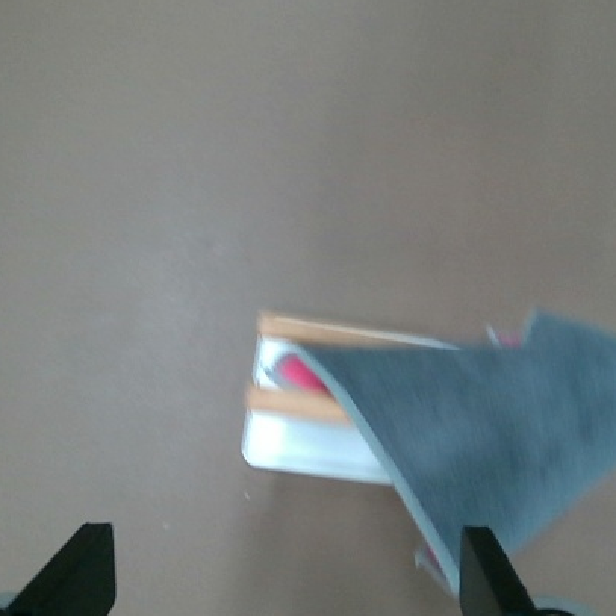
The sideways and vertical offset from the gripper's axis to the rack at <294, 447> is 1.2 centimetres left and 5.0 centimetres down.
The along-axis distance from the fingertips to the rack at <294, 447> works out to 23.3 centimetres.
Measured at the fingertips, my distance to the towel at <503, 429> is 12.0 centimetres.
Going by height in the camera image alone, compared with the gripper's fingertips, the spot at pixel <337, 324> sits higher.
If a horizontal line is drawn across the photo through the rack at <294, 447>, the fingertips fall below it.
